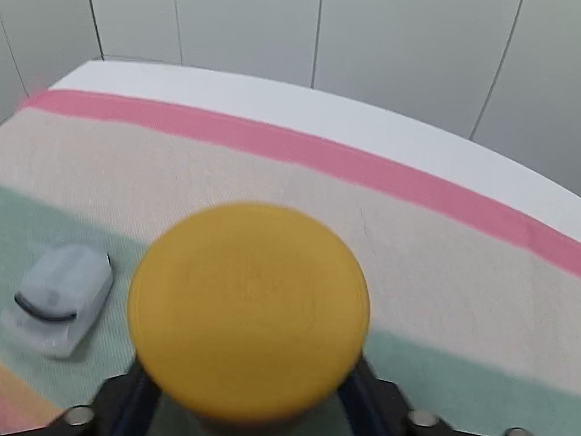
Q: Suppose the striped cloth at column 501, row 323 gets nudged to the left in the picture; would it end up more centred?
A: yes
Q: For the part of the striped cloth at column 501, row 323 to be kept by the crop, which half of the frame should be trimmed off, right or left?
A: left
